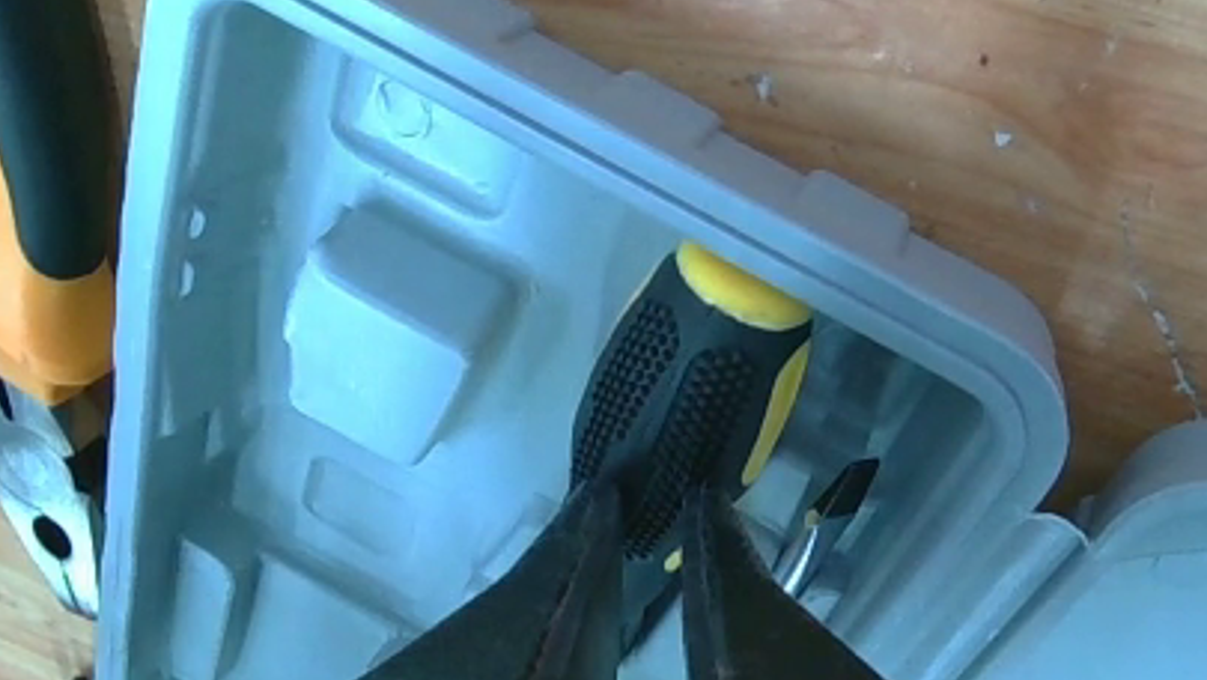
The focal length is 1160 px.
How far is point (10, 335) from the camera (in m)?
0.185
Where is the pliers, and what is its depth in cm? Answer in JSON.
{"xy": [1, 308], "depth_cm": 18.2}
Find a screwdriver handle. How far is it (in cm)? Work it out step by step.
Location: (695, 383)
Edge pixels: (598, 364), (767, 458)
Size in pixels = sqrt((767 - 598)^2 + (458 - 364)^2) = 193 px
Physical size: about 2.5 cm
Distance from the camera = focal length * physical size / size in pixels = 1160 * 2.5 / 193 = 15.0 cm
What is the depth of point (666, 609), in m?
0.173
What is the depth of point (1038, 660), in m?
0.161
